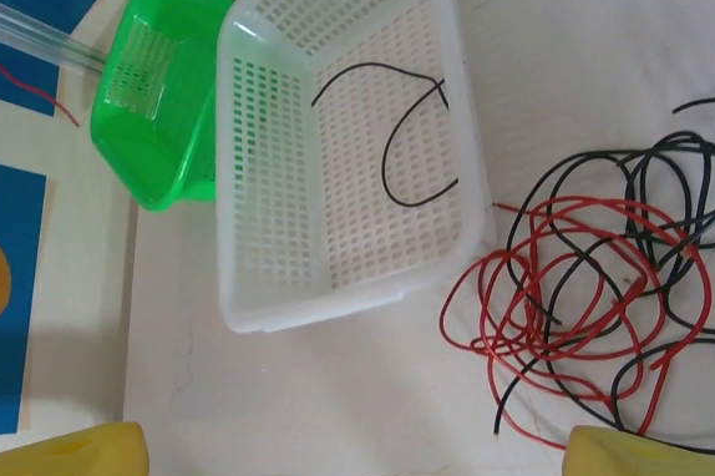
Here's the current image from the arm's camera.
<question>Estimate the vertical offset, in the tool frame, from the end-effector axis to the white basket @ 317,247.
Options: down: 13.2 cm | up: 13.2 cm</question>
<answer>down: 13.2 cm</answer>
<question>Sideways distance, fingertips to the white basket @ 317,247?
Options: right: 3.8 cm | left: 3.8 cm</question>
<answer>left: 3.8 cm</answer>
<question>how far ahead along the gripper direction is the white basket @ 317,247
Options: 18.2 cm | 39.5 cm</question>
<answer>39.5 cm</answer>
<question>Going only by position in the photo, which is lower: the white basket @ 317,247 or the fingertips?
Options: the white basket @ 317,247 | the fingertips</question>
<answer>the fingertips</answer>
